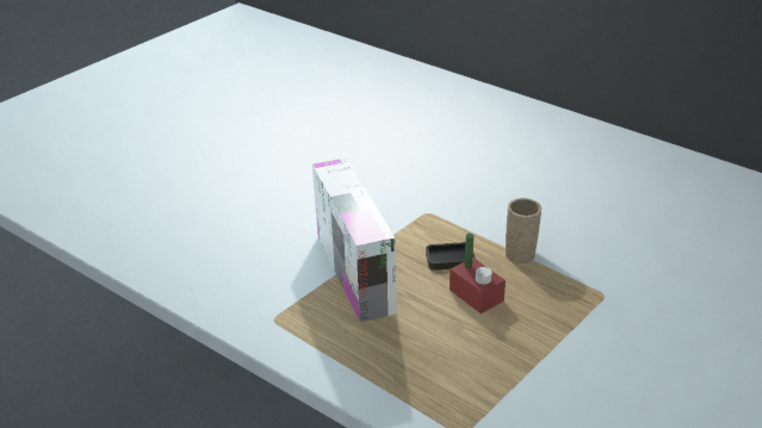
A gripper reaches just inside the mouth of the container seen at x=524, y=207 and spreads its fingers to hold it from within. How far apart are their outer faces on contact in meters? 0.040
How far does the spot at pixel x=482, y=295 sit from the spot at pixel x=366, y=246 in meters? 0.176
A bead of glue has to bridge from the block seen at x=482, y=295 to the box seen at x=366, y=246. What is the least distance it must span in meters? 0.086
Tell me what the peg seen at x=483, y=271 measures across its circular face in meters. 0.021
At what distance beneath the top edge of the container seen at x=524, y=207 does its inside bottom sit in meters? 0.079
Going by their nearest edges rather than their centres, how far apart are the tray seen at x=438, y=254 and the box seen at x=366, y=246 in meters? 0.077
